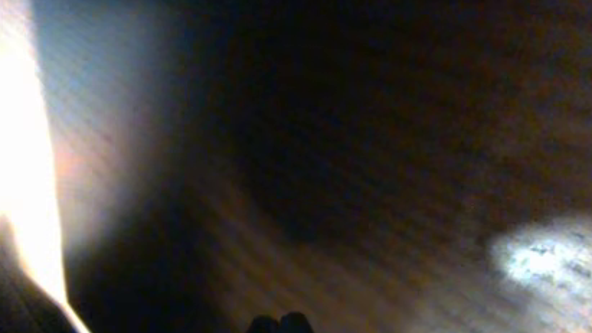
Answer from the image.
Estimate the distance from the camera to the spot at 533,312. I'd estimate 75 millimeters.
Say how far the spot at 553,270 is from the spot at 264,117. It's about 64 millimeters.
Distance from camera to the spot at 208,167: does it exceed 73 millimeters? (Y/N) Y
Estimate how far from the lens the spot at 264,117 is. About 107 millimeters.
Which one's further back, the spot at 553,270 or the spot at 137,136? the spot at 137,136
